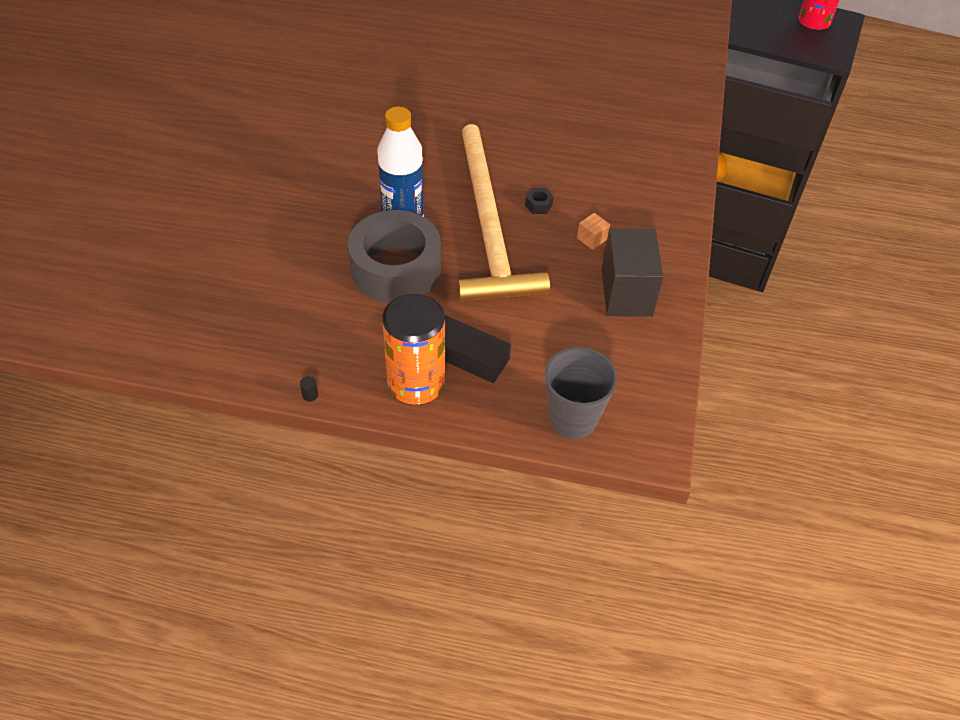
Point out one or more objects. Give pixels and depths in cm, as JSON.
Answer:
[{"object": "nut", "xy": [537, 197], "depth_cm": 129.3}, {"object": "bottle", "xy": [400, 164], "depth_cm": 115.7}]

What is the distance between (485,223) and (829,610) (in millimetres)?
1123

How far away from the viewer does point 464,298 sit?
117.0cm

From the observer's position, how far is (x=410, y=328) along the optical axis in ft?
3.278

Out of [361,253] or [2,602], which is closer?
[361,253]

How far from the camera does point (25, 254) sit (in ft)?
3.974

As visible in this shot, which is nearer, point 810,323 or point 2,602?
point 2,602

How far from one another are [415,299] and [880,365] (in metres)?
1.560

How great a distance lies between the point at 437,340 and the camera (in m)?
1.011

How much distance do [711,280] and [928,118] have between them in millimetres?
972

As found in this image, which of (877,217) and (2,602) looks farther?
(877,217)

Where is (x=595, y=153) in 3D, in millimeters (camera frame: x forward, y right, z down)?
(1359, 163, -291)

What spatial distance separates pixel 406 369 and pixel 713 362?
1333mm

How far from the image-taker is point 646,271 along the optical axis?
44.26 inches

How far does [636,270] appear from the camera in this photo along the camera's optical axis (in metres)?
1.125

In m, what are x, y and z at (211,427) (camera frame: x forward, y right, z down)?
(2.068, -0.577, 0.145)

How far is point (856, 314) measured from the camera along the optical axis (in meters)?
2.317

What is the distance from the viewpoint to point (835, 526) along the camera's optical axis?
6.452ft
